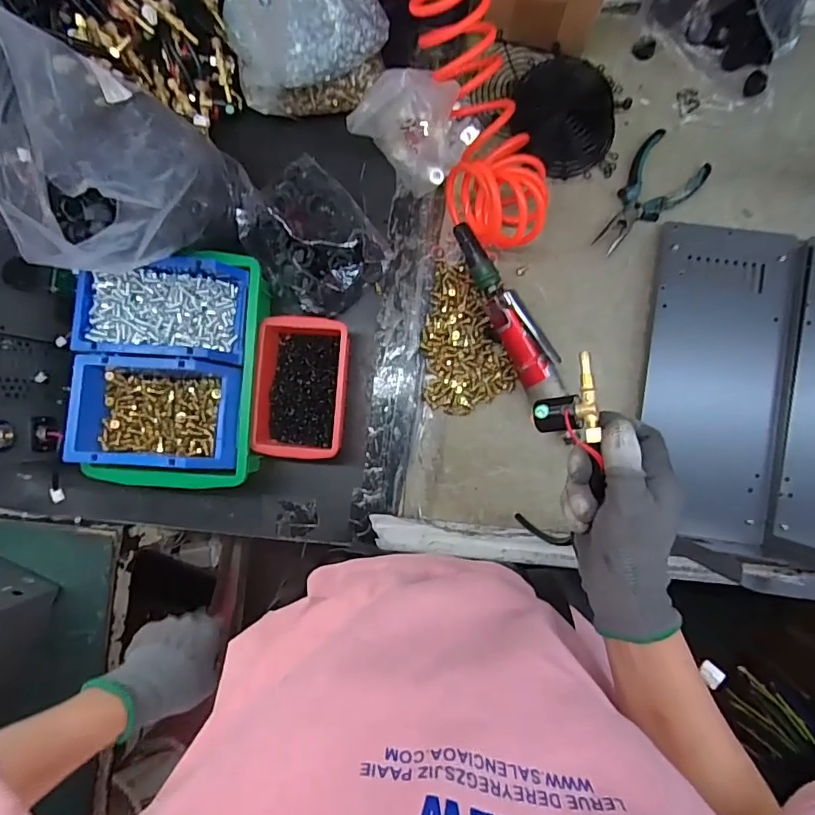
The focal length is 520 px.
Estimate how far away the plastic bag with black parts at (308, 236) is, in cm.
59.0
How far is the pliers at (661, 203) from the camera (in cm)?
60.1
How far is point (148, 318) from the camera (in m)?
0.50
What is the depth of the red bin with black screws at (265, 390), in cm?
58.8
